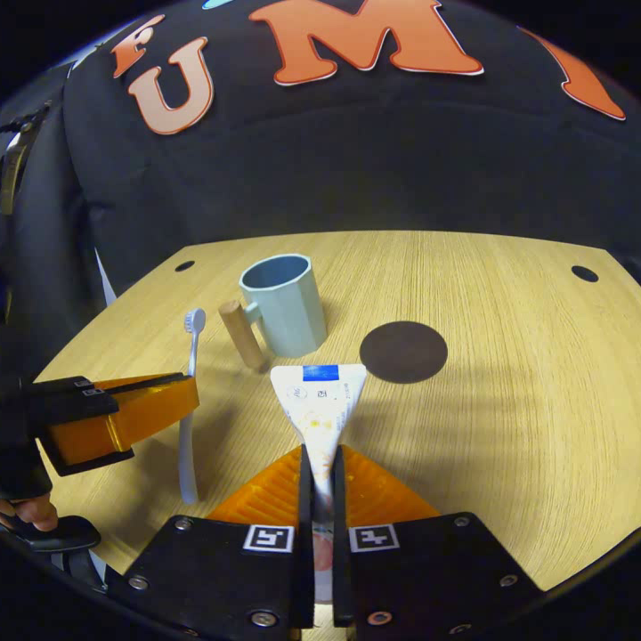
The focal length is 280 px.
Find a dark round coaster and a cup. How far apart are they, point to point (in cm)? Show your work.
Dark round coaster: at (404, 350), depth ~ 30.5 cm
Cup: at (269, 296), depth ~ 28.2 cm
Offset across the image ~ 15.8 cm
Depth offset = 30.5 - 28.2 = 2.3 cm
Straight-line distance = sqrt(offset across the image**2 + depth offset**2) = sqrt(15.8**2 + 2.3**2) = 16.0 cm
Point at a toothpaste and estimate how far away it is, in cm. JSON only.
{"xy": [317, 388], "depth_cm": 14.7}
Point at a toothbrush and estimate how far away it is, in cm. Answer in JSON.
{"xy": [194, 319], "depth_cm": 23.7}
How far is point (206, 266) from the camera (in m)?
0.604
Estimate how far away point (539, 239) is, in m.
0.407
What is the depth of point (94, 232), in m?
0.636
